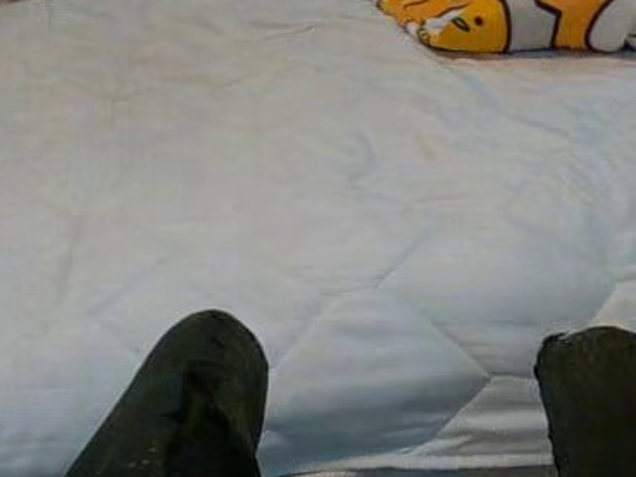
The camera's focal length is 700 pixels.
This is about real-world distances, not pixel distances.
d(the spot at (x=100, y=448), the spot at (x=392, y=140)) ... 54 centimeters
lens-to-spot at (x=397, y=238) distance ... 48 centimeters
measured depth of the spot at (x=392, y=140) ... 60 centimeters
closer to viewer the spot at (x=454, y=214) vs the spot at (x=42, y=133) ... the spot at (x=454, y=214)
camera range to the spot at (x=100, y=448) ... 7 centimeters
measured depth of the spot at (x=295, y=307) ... 44 centimeters
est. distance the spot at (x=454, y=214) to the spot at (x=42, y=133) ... 45 centimeters
